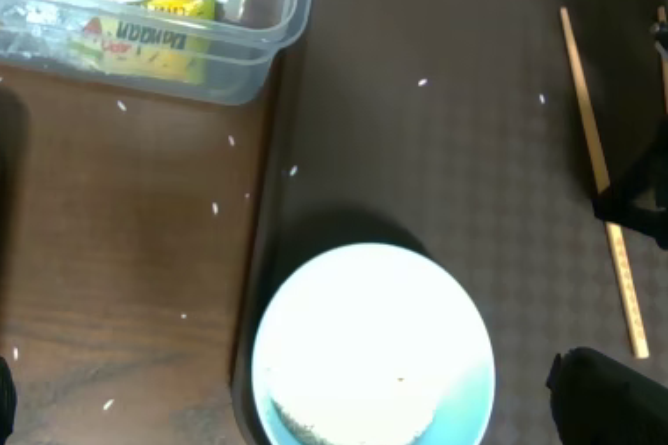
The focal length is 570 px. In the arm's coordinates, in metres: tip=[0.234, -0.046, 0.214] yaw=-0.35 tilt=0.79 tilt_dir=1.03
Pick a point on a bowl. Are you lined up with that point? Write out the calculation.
Bowl: at (370, 308)
Spot straight below the gripper: (203, 367)
Error right in the picture ≈ 0.085 m
Error up in the picture ≈ 0.031 m
Picture right, in the arm's axes = (cos(yaw), sin(yaw)) = (cos(-0.35), sin(-0.35)) = (0.939, -0.343)
Picture up, in the arm's axes = (-sin(yaw), cos(yaw)) = (0.343, 0.939)
Move = error right × picture right + error up × picture up = 0.085 × (0.939, -0.343) + 0.031 × (0.343, 0.939) = (0.090, 0.000) m
Goal = tip + move = (0.234, -0.046) + (0.090, 0.000) = (0.324, -0.046) m
Length of the move = √(0.090² + 0.000²) = 0.090 m
Lined up (within 0.02 m)? 0.090 ≥ 0.02, so no
